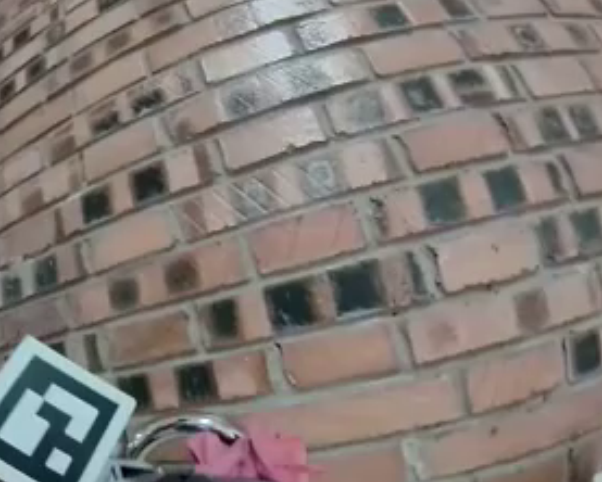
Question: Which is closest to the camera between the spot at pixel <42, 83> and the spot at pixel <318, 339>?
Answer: The spot at pixel <318, 339> is the nearer one.

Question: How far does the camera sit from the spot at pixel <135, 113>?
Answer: 38.6 cm, roughly.

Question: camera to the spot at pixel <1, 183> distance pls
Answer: About 37.8 cm.

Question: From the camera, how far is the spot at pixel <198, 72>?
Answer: Maybe 39.4 cm.

